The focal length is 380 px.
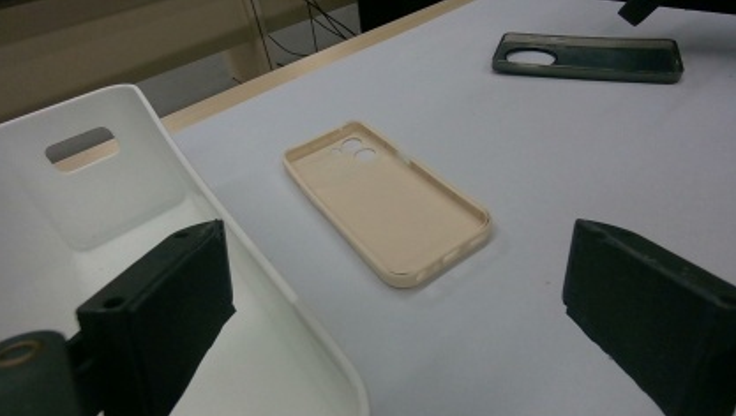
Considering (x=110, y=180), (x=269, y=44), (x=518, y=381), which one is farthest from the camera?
(x=269, y=44)

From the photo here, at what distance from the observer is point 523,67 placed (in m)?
0.39

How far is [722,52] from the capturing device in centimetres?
37.7

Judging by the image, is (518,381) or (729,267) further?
(729,267)

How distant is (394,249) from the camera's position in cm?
24.0

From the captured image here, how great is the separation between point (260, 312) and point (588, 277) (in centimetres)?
17.9

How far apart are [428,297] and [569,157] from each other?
0.17m

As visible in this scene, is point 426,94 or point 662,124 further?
point 426,94

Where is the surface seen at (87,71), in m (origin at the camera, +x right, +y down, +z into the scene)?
(-1.002, -0.489, 1.356)

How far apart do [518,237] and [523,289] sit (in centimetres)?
3.9

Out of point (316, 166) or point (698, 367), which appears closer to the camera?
point (698, 367)

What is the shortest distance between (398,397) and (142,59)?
166.6 centimetres

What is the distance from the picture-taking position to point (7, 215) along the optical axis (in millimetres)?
236

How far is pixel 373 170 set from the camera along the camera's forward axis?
30.2 centimetres

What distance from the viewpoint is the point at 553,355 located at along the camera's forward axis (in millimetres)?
182

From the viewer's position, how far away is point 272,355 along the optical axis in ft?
0.66

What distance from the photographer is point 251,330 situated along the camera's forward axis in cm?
21.3

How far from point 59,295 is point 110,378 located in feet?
0.81

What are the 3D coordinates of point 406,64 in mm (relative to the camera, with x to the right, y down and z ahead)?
(45, -168, 446)

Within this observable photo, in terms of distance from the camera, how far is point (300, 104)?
40.1cm

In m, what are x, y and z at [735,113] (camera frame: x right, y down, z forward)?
(0.293, -0.075, 0.305)

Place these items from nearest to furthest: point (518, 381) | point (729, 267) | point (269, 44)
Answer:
point (518, 381) < point (729, 267) < point (269, 44)

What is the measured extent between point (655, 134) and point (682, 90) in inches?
3.28
